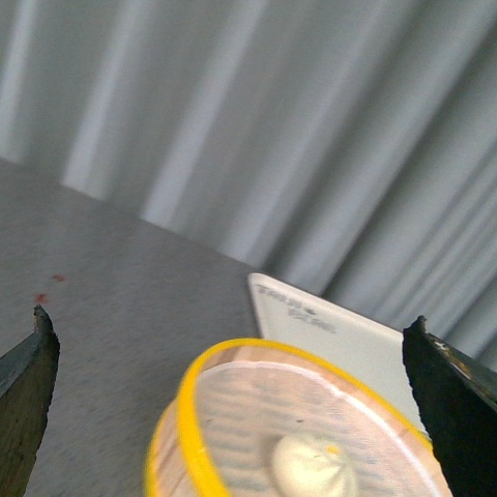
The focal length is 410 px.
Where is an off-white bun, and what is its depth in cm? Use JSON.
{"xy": [312, 466], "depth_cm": 25.8}
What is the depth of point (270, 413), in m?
0.335
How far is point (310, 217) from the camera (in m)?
0.712
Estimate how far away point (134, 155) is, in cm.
69.2
